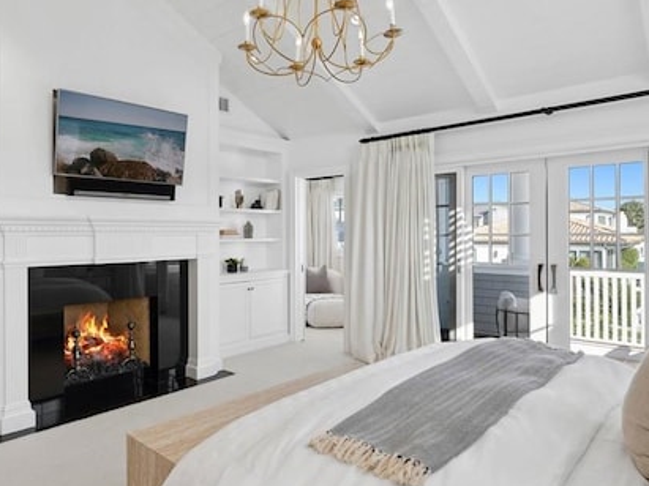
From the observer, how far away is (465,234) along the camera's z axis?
4.96 m

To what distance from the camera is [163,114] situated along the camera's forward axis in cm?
413

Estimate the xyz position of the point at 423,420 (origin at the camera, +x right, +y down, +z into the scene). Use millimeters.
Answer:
(310, 564, 1637)

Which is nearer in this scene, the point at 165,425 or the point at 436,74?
the point at 165,425

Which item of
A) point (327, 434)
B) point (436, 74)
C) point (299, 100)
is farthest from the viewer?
point (299, 100)

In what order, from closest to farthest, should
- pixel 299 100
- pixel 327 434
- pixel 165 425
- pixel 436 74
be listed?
1. pixel 327 434
2. pixel 165 425
3. pixel 436 74
4. pixel 299 100

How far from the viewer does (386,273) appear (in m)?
5.21

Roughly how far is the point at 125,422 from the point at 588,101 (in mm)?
4198

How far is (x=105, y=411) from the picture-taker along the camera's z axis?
3.56 m

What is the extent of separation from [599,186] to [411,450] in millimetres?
3561

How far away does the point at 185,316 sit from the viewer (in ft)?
15.0

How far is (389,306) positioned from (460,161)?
1571 millimetres

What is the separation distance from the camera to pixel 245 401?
238 cm

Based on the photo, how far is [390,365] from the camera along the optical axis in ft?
8.01

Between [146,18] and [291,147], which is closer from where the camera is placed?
[146,18]

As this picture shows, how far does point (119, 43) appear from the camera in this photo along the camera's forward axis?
3.97 m

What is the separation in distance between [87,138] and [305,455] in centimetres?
316

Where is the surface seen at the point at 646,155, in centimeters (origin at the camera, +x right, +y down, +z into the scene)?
(241, -66, 400)

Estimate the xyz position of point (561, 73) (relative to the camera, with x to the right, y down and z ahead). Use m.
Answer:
(1.84, -1.33, 4.09)

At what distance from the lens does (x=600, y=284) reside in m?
4.23

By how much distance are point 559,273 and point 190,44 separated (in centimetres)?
380

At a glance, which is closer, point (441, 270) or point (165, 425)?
point (165, 425)

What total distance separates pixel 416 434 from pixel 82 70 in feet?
11.9
